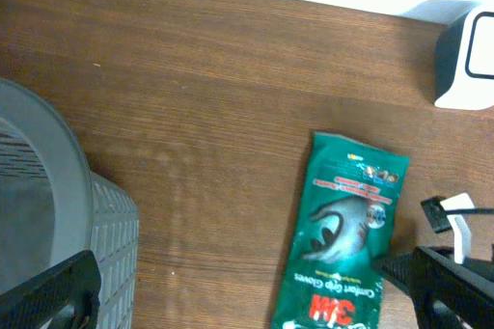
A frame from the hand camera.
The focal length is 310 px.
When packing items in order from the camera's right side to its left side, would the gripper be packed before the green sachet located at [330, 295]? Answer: No.
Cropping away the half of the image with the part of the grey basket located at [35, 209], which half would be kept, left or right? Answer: Right.
